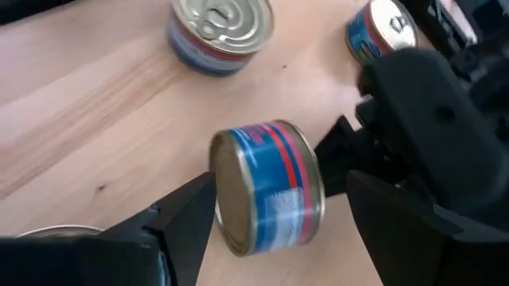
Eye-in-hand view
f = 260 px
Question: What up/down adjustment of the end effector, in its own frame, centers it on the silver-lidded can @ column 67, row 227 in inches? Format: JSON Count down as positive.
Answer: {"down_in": 1.9}

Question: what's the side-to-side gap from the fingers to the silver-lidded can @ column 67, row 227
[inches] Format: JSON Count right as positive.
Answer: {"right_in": -4.9}

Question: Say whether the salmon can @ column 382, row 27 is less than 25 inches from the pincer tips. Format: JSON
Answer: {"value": true}

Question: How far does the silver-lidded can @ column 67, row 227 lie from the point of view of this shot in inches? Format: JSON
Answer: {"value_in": 6.2}

